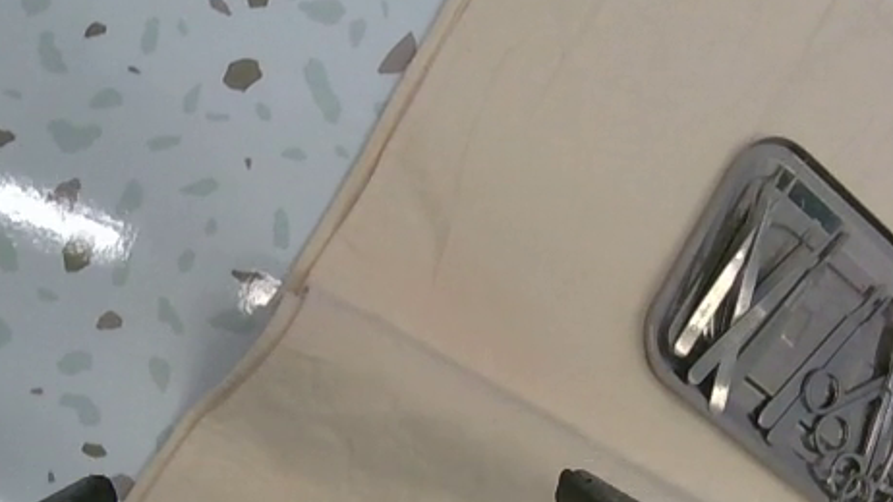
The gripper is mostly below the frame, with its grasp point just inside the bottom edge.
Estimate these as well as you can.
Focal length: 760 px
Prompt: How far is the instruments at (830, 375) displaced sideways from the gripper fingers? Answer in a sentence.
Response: I'd say 279 millimetres to the right.

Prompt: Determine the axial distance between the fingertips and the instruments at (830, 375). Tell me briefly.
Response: Still 207 millimetres.

